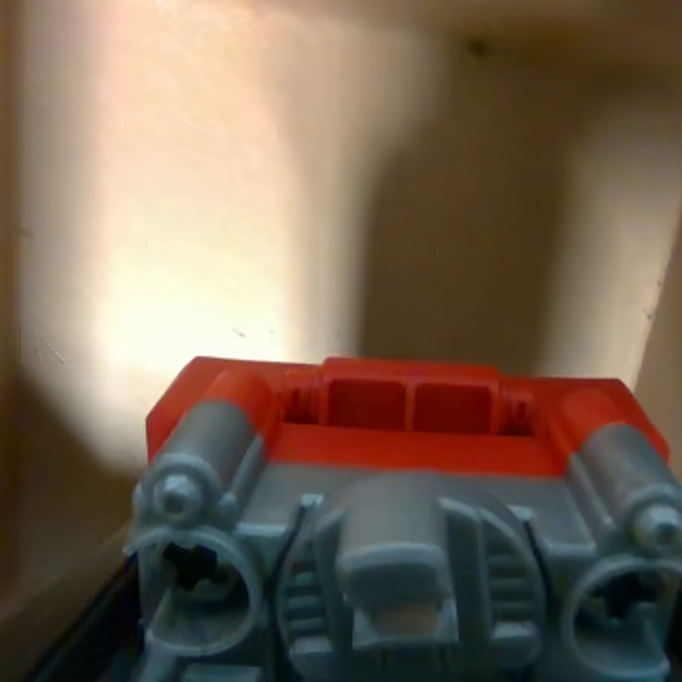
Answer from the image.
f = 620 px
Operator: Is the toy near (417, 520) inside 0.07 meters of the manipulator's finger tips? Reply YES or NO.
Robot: YES
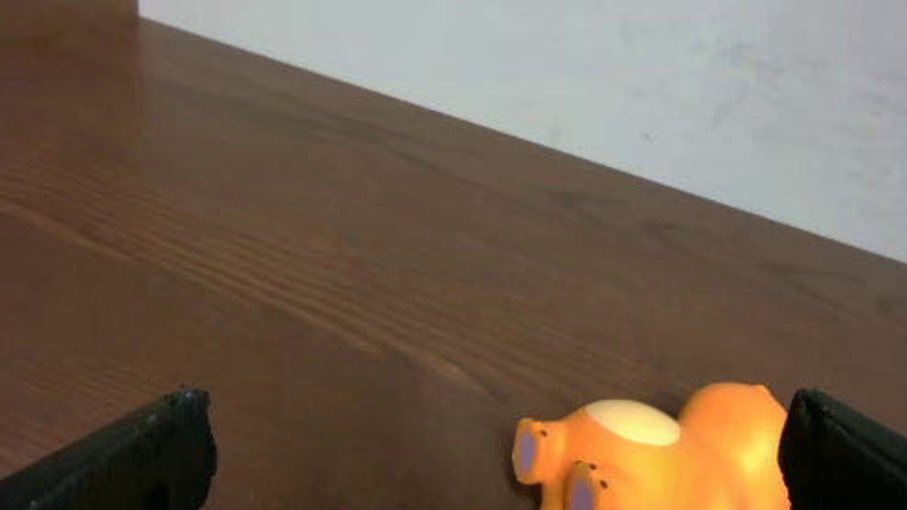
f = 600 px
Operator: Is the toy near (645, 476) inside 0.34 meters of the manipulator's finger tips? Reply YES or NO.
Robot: YES
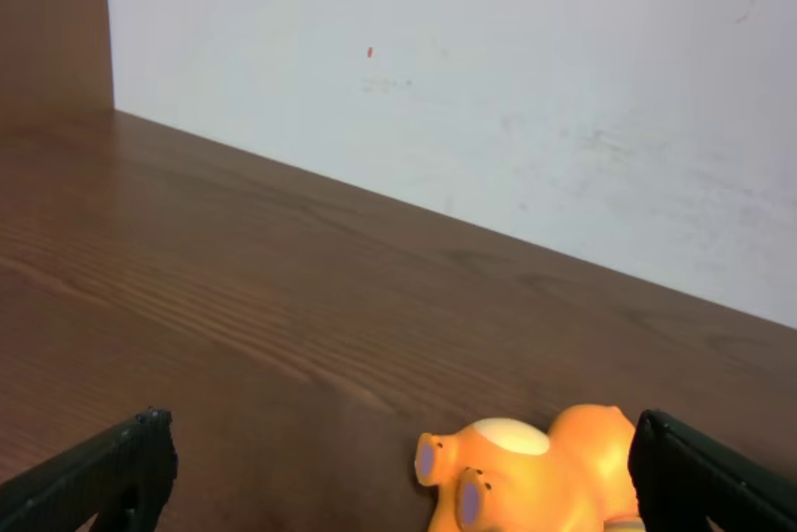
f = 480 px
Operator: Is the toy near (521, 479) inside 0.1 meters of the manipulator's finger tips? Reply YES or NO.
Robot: NO
